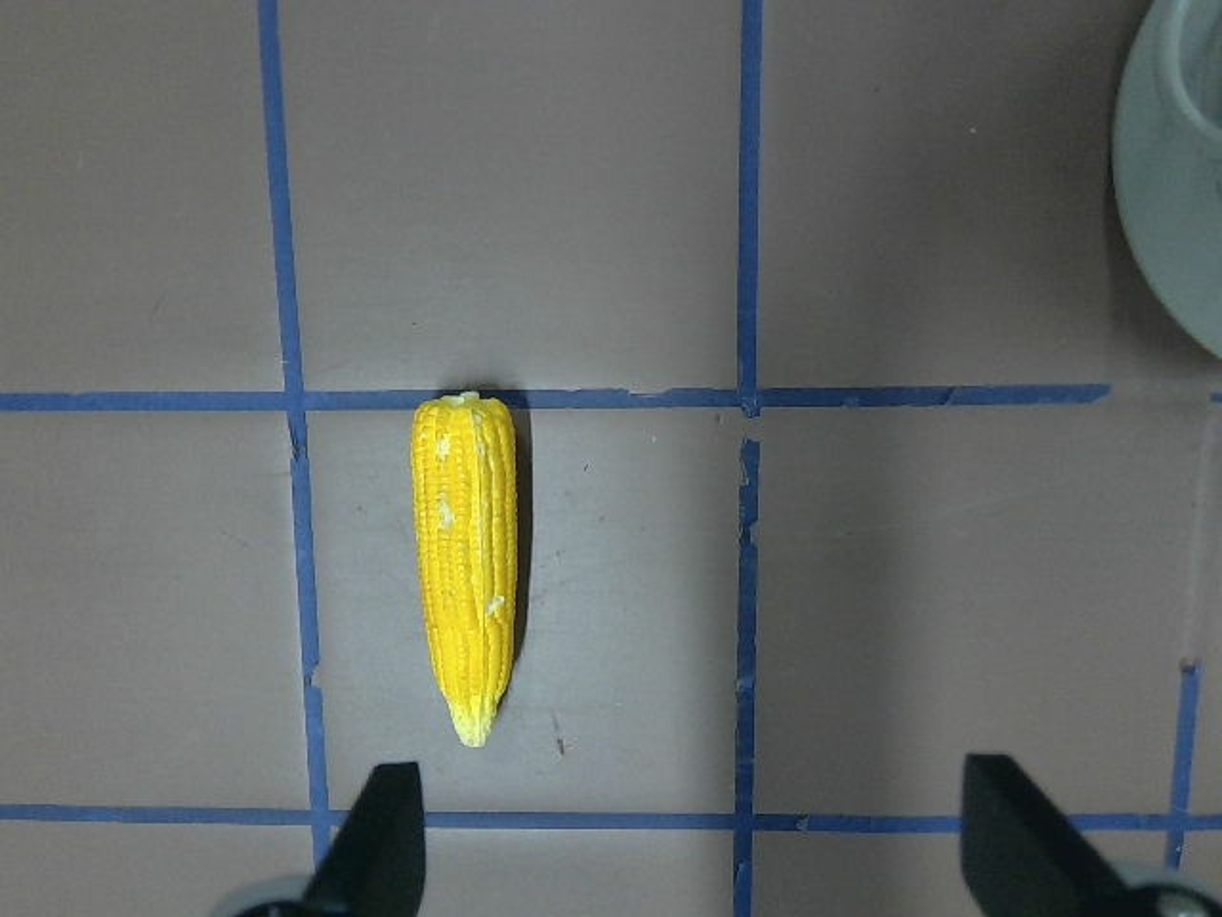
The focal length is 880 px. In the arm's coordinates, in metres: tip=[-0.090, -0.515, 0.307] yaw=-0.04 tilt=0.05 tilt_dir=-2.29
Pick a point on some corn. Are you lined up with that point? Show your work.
Corn: pixel (468, 562)
Where the gripper would land: (660, 483)
Offset right in the image ≈ -0.095 m
Offset up in the image ≈ -0.032 m
Image right, in the arm's axes = (cos(yaw), sin(yaw)) = (cos(-0.04), sin(-0.04)) = (0.999, -0.040)
Image up, in the arm's axes = (-sin(yaw), cos(yaw)) = (0.040, 0.999)
Move = offset right × image right + offset up × image up = -0.095 × (0.999, -0.040) + (-0.032) × (0.040, 0.999) = (-0.096, -0.028) m
Goal = tip + move = (-0.090, -0.515) + (-0.096, -0.028) = (-0.186, -0.543) m
Length of the move = √((-0.096)² + (-0.028)²) = 0.100 m
Lined up (within 0.02 m)? 0.100 ≥ 0.02, so no
